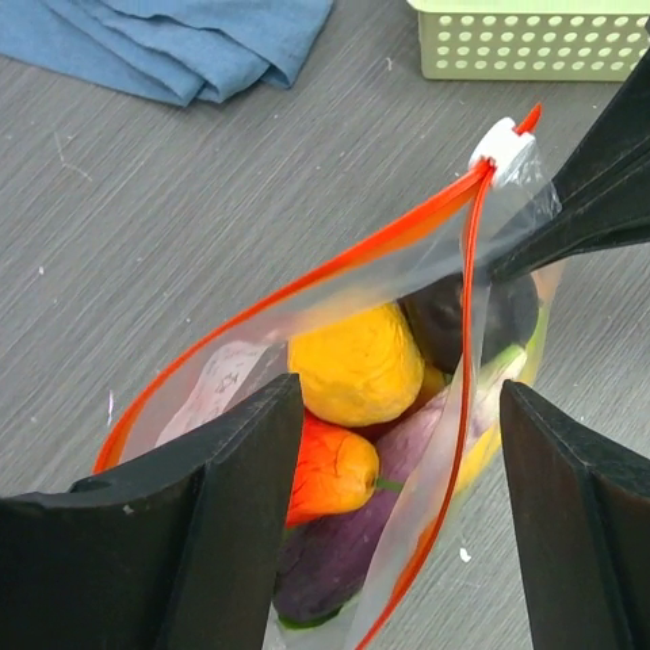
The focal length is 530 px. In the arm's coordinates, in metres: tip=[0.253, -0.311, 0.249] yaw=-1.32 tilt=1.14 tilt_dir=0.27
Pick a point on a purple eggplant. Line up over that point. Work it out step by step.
Purple eggplant: at (322, 565)
Going straight down, the gripper lands at: (403, 411)
Offset right in the picture: about -0.035 m
Offset up in the picture: about -0.063 m
Picture right, in the arm's axes = (cos(yaw), sin(yaw)) = (cos(-1.32), sin(-1.32)) = (0.248, -0.969)
Picture up, in the arm's axes = (-sin(yaw), cos(yaw)) = (0.969, 0.248)
Move = offset right * picture right + offset up * picture up = -0.035 * (0.248, -0.969) + (-0.063) * (0.969, 0.248) = (-0.070, 0.018) m
Target = tip + move = (0.253, -0.311) + (-0.070, 0.018) = (0.183, -0.293) m
Length of the move = sqrt((-0.070)^2 + 0.018^2) = 0.072 m
Already lined up (within 0.02 m)? 0.072 >= 0.02, so no
